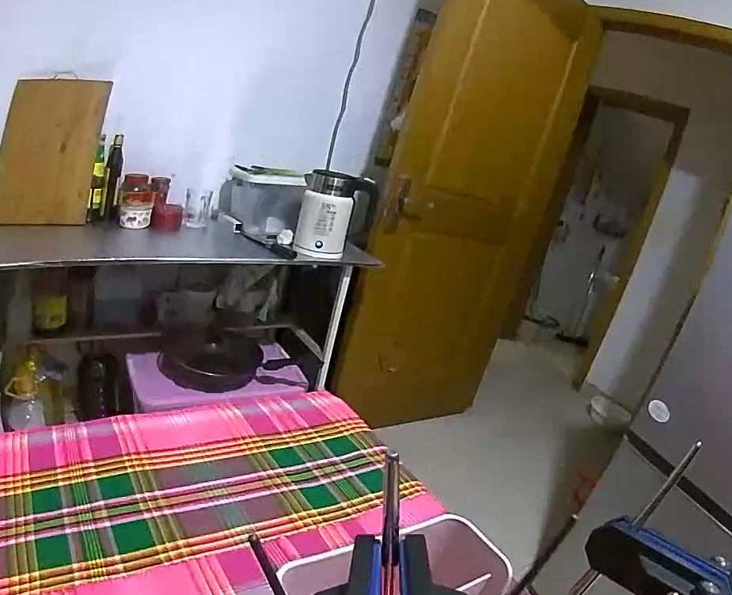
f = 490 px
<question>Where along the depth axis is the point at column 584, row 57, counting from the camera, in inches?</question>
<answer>67.4 inches</answer>
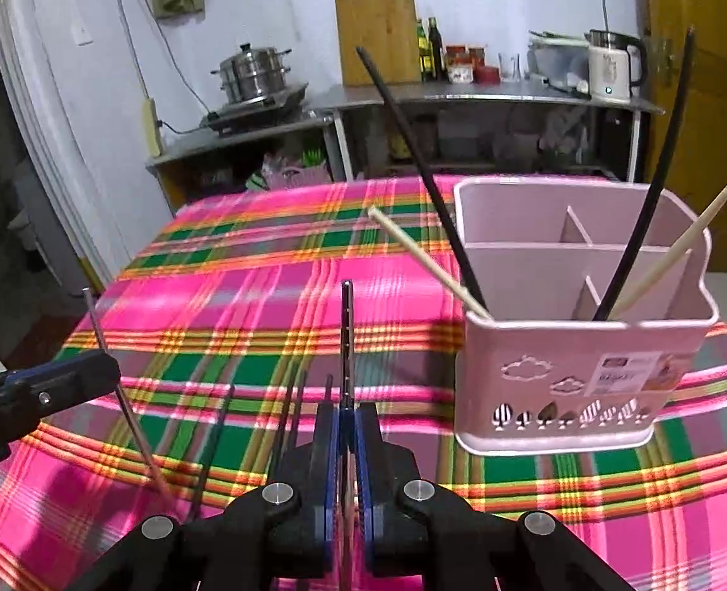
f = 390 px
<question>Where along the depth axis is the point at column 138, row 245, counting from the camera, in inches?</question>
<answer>50.7 inches</answer>
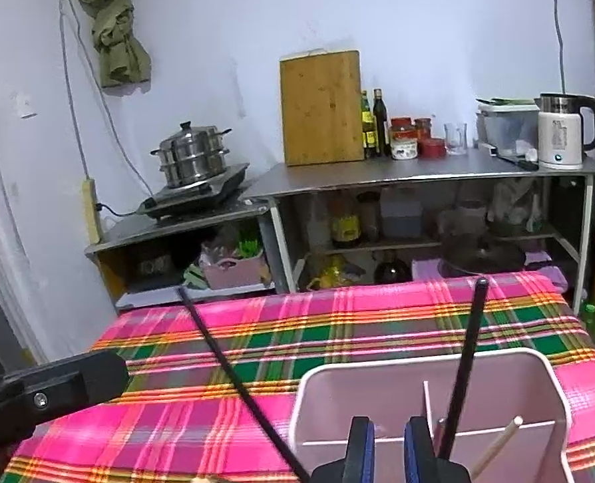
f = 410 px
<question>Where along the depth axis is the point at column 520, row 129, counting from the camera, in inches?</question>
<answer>49.1 inches</answer>
